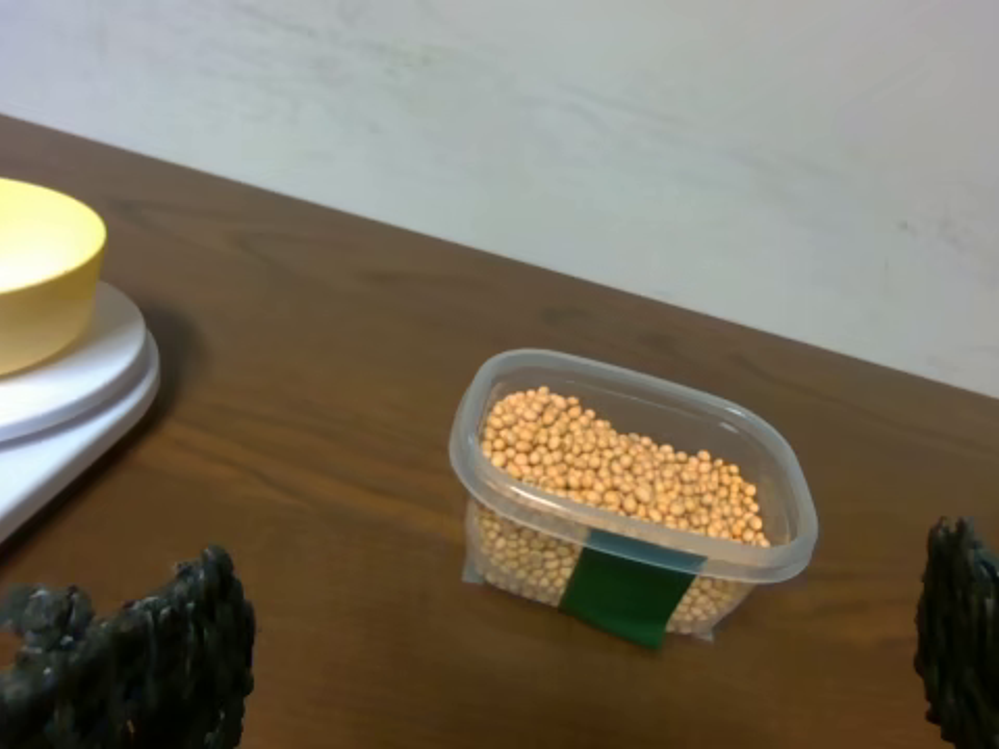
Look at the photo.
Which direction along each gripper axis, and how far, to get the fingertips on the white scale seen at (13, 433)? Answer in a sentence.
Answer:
Shift 21.8 cm left, 6.0 cm down and 15.5 cm forward.
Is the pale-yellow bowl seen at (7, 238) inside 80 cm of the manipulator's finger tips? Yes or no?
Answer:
yes
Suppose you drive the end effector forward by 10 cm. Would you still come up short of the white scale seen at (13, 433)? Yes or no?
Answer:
yes
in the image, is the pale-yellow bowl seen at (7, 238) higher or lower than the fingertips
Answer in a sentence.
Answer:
In the image, the pale-yellow bowl seen at (7, 238) appears higher than the fingertips.
